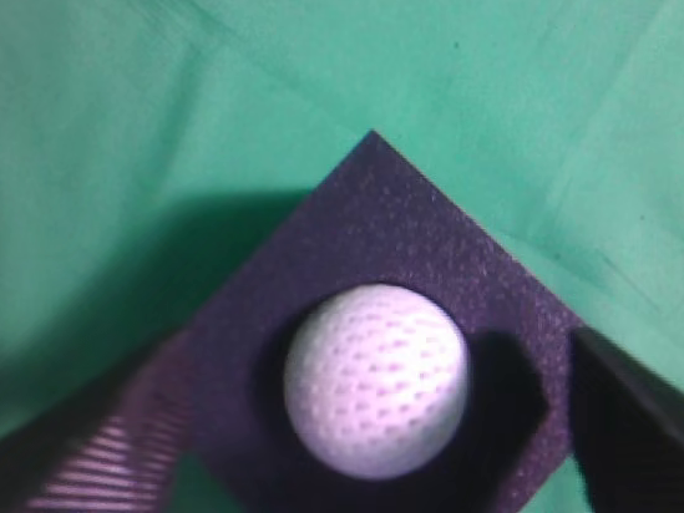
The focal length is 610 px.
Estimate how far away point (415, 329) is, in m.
0.13
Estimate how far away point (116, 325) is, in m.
0.23
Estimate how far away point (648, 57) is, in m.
0.24
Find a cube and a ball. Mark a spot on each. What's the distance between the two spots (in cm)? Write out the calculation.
Cube: pixel (389, 228), depth ~ 14.2 cm
Ball: pixel (374, 380), depth ~ 12.4 cm
Offset across the image ~ 3.0 cm
Depth offset = 14.2 - 12.4 = 1.8 cm
Total distance = sqrt(offset across the image**2 + depth offset**2) = sqrt(3.0**2 + 1.8**2) = 3.5 cm
